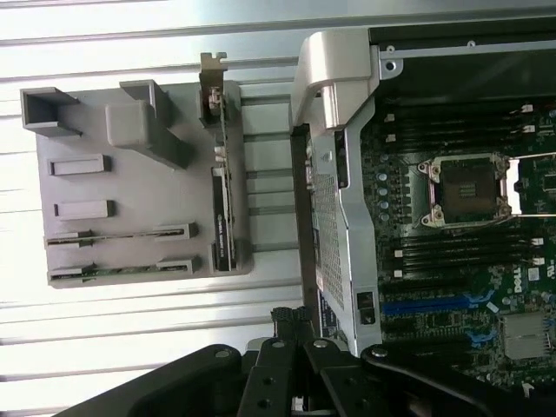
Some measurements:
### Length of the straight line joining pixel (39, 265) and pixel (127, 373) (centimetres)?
15.2

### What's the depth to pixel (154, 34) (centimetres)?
36.3

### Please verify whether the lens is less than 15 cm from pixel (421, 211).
no

